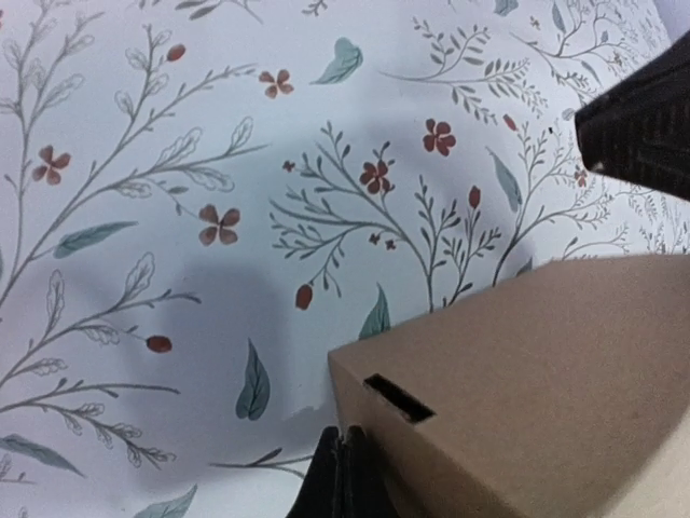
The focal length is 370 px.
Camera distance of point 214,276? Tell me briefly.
About 11.0 cm from the camera.

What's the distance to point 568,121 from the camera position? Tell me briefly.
Close to 18.1 cm.

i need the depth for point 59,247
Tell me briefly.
Looks like 9.3 cm.

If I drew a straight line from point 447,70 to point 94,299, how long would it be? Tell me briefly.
16.7 cm or so.

